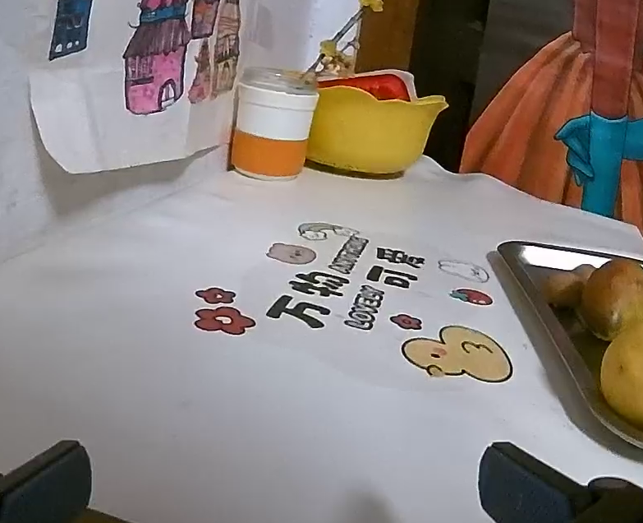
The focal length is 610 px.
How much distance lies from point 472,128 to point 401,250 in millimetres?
652

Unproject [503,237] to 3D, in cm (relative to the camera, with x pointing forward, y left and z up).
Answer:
(58.0, -17.9, 2.5)

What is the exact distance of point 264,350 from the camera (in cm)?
29.1

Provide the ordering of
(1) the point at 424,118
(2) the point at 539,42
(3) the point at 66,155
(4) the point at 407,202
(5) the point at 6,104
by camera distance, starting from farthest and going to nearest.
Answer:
(2) the point at 539,42
(1) the point at 424,118
(4) the point at 407,202
(3) the point at 66,155
(5) the point at 6,104

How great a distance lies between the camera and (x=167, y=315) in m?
0.306

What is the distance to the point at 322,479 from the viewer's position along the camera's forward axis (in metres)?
0.209

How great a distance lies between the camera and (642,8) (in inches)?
36.25

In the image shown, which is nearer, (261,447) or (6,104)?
(261,447)

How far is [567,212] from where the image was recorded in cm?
75.2

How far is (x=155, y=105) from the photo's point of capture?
0.447 metres

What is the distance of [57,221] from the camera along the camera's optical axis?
37.2cm

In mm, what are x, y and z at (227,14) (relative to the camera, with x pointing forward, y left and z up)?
(545, 86, 237)

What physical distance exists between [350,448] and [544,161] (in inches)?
37.19

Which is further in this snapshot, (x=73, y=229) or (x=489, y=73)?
(x=489, y=73)

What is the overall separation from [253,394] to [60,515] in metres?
0.145

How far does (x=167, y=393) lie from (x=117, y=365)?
3.0 cm

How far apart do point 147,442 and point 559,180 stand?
100.6 cm

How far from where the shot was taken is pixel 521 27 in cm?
98.0

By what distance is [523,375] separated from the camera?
12.15 inches

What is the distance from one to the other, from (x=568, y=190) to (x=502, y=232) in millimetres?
543

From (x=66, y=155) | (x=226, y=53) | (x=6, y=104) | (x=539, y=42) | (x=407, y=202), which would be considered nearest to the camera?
(x=6, y=104)

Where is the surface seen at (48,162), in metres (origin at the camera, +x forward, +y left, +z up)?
(0.351, 0.170, 0.064)

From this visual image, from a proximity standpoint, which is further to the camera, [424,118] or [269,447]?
[424,118]
